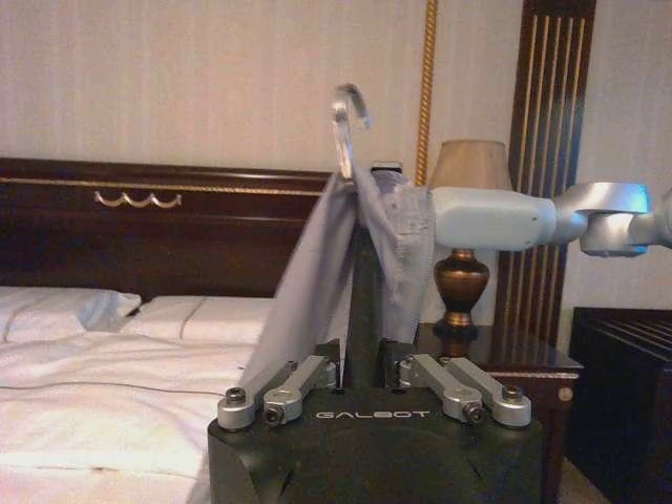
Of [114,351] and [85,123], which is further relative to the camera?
[85,123]

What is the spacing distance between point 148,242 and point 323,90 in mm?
961

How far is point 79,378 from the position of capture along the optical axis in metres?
0.889

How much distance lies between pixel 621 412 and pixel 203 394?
1.529 metres

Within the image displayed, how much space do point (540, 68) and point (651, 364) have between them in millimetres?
1223

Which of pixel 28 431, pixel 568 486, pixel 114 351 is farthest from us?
pixel 568 486

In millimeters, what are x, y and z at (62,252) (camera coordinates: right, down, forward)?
(-1140, -24, 1704)

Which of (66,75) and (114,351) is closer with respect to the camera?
(114,351)

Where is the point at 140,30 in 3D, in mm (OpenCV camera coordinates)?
(-794, -915, 1652)

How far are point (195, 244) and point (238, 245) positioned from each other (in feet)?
0.584

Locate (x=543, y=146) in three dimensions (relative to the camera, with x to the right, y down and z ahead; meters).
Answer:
(0.881, -0.479, 1.762)

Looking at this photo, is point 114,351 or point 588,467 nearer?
point 114,351

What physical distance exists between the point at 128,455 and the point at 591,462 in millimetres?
1768

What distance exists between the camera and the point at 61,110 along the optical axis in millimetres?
1676

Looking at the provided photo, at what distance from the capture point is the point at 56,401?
2.639ft

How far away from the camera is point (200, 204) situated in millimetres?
1698

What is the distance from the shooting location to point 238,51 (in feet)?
5.531

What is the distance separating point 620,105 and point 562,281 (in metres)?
0.804

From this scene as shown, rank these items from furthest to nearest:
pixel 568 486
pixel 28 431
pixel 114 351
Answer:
pixel 568 486 → pixel 114 351 → pixel 28 431

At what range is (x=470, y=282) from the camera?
151.7 centimetres

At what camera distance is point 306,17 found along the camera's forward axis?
66.16 inches

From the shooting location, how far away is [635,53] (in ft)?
5.759

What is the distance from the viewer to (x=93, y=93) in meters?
1.673
